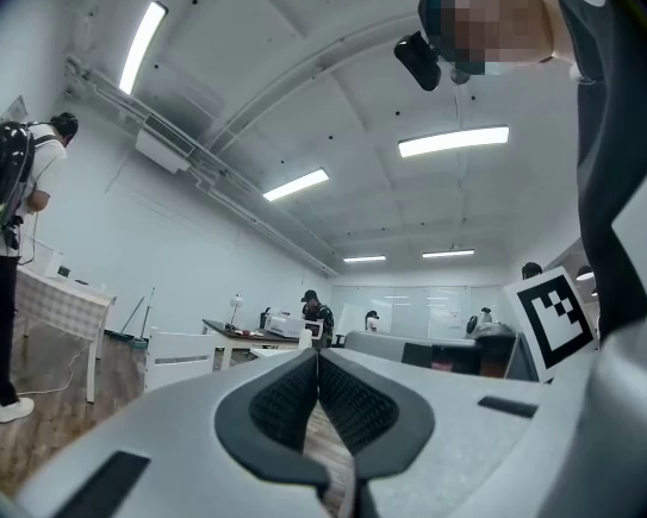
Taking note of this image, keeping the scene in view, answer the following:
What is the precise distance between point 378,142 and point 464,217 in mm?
2943

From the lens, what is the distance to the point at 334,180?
3408 millimetres

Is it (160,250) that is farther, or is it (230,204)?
(230,204)

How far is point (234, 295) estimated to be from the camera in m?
3.490

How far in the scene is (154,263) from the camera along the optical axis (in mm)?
2227

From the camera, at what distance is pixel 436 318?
4.264m

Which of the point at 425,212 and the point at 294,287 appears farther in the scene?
the point at 294,287

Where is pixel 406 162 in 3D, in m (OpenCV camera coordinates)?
(1.435, -1.656, 2.708)

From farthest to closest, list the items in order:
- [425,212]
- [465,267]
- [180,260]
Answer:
[465,267], [425,212], [180,260]

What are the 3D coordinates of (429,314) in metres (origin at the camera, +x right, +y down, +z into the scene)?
(2.916, 1.533, 4.402)

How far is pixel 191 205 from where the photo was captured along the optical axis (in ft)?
9.070

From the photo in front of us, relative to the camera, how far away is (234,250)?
3.549m

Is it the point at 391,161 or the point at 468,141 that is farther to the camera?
the point at 391,161

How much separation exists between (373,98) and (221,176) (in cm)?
293.4

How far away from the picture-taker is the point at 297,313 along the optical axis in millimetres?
5148

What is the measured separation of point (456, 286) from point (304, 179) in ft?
15.831

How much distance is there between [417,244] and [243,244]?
192.97 inches

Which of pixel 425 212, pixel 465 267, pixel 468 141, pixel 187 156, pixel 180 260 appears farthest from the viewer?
pixel 465 267

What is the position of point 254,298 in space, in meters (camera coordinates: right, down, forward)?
(-1.591, 0.909, 3.906)

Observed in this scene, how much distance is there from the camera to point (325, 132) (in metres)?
2.410

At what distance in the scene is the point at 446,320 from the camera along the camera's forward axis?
4.107m

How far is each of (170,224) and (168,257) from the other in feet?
1.883

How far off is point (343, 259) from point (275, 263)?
1.947 meters
